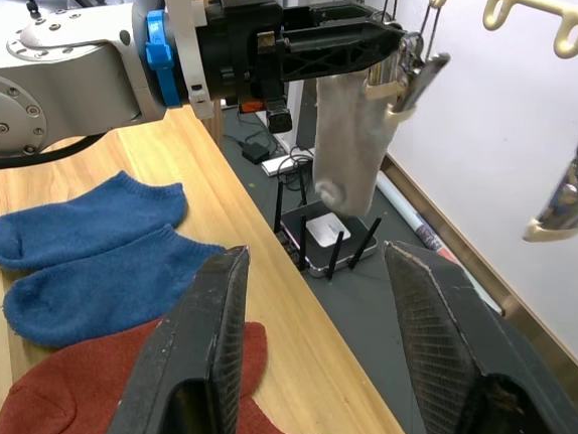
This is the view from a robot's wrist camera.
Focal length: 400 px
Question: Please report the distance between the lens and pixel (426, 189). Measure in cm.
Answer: 127.8

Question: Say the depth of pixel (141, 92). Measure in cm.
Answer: 21.5

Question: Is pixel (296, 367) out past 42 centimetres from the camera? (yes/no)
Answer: No

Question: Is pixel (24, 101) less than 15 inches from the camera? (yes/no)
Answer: Yes

